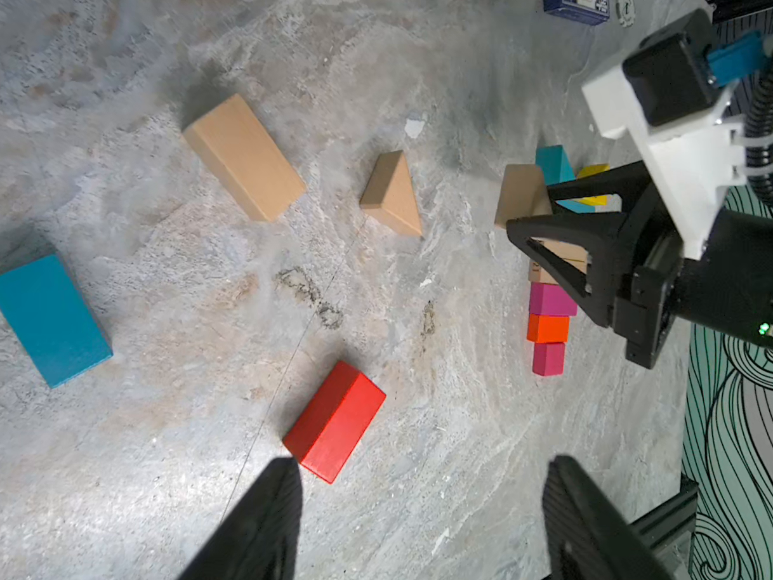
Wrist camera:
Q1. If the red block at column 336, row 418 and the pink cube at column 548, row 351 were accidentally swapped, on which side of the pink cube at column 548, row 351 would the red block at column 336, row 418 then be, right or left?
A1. right

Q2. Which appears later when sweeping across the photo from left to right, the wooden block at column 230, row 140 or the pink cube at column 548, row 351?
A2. the pink cube

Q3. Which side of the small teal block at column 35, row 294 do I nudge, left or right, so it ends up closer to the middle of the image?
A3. left

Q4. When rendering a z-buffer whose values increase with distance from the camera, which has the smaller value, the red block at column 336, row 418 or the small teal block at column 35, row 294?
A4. the small teal block

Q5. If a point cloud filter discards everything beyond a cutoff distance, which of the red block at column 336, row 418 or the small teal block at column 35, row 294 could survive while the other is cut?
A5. the small teal block

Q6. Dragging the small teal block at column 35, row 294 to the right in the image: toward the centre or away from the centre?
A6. toward the centre

